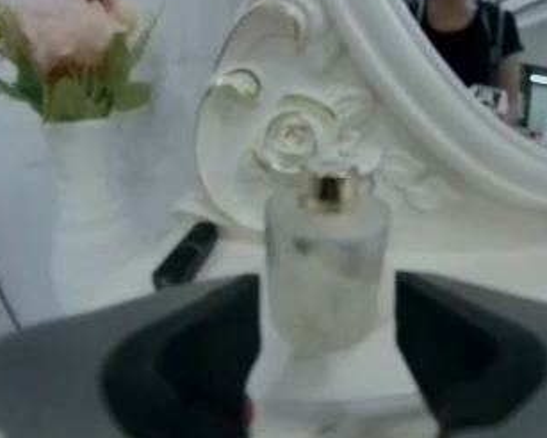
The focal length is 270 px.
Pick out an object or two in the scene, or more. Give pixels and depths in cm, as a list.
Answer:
- bottle (328, 267): 11.8 cm

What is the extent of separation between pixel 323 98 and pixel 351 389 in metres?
0.175

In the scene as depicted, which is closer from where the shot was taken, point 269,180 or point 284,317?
point 284,317

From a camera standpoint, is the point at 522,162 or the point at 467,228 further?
the point at 467,228

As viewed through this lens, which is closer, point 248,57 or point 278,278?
point 278,278

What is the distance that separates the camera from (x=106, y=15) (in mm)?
151

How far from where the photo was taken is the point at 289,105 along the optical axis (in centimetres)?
17.5

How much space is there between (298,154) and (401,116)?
0.254ft

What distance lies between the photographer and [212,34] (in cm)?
19.8

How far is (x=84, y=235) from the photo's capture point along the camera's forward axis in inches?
7.88

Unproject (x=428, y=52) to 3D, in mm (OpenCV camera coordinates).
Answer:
(100, -106, 133)

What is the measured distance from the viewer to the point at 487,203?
18.3cm

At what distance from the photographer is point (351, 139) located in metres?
0.185

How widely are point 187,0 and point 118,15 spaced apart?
6.6 cm

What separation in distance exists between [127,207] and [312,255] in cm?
17.9

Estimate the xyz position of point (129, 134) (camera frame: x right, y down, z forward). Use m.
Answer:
(-0.129, -0.067, 0.220)

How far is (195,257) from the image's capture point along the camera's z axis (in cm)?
20.6

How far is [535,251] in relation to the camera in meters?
0.187
